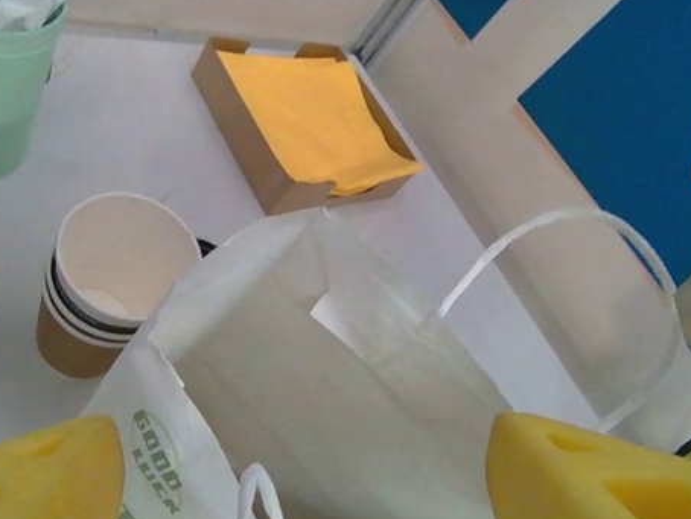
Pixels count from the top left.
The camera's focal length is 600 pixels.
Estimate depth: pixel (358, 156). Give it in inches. 27.6
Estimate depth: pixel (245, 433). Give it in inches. 14.9
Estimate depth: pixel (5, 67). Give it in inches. 14.7
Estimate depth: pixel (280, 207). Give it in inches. 24.2
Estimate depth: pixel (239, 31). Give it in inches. 31.2
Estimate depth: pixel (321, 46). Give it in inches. 29.9
